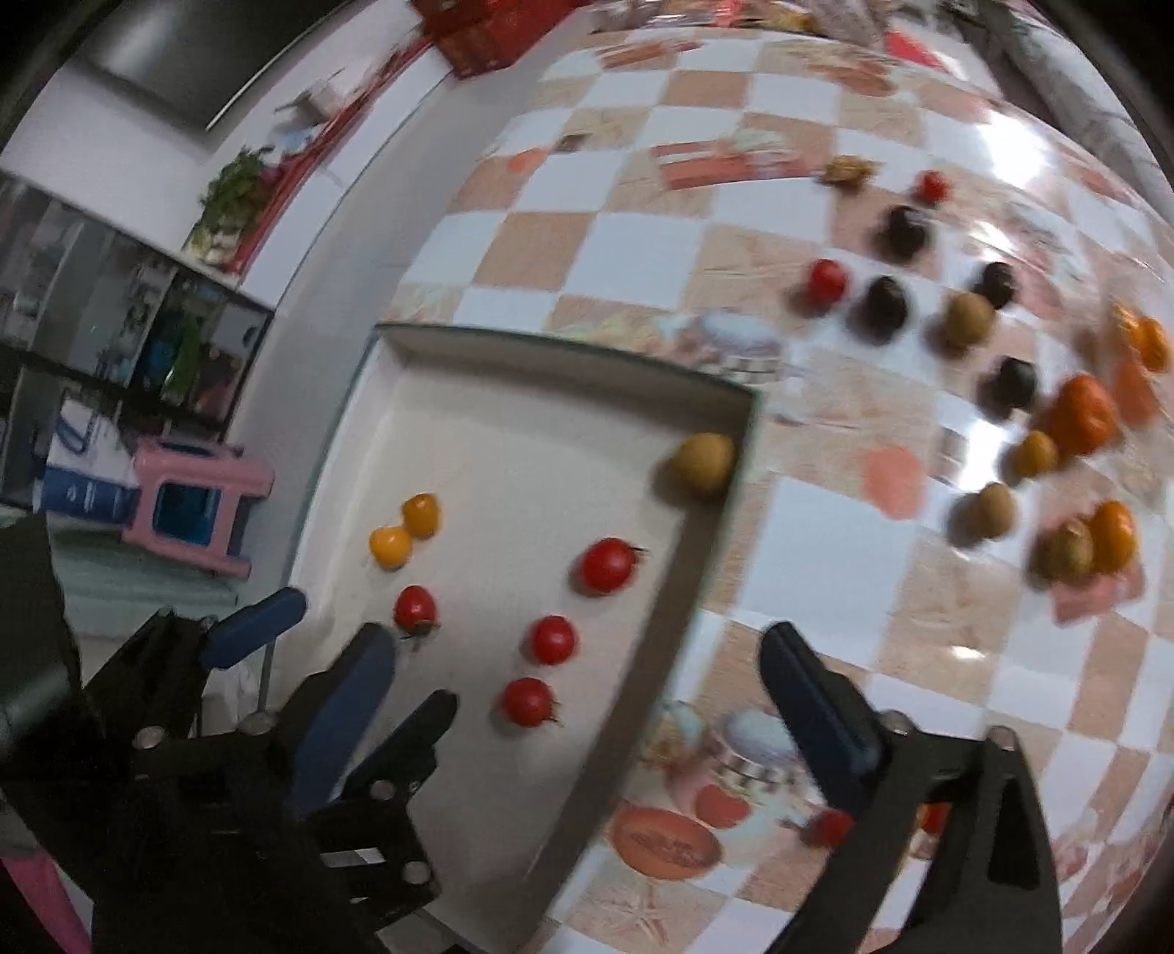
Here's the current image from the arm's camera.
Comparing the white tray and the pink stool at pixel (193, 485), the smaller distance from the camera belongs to the white tray.
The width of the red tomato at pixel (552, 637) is 19mm.
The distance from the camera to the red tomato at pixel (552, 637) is 173mm.
